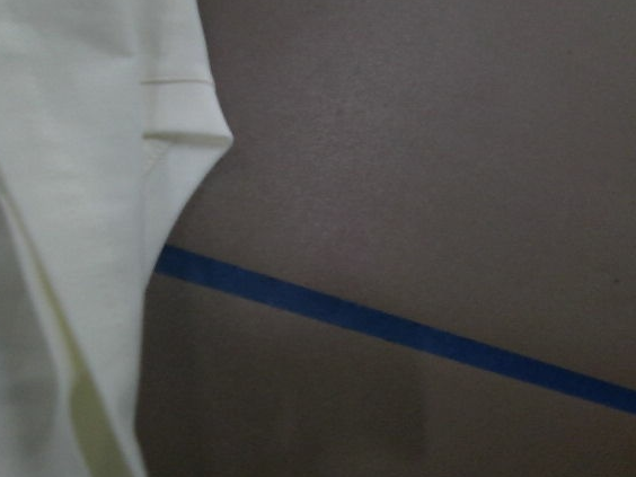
Determine the distance from the spot at <32, 343> to the spot at <422, 476>. Measure in centimetres.
Approx. 13.7 centimetres
The spot at <32, 343> and the spot at <522, 223>: how much farther off is the second one? Measure in centimetres.
Approx. 7.4 centimetres
distance from camera to the spot at <422, 476>? Measure in centimetres.
Approx. 18.6 centimetres
At what distance from the camera does the spot at <424, 475> appear? Measure in centimetres.
Approx. 18.6 centimetres
Checking: how far is the spot at <611, 228> from my camera right now? Measure in centimetres.
Approx. 24.5 centimetres
Give the depth of the spot at <255, 312> relative to the camera. Measure in centimetres.
Approx. 18.1 centimetres
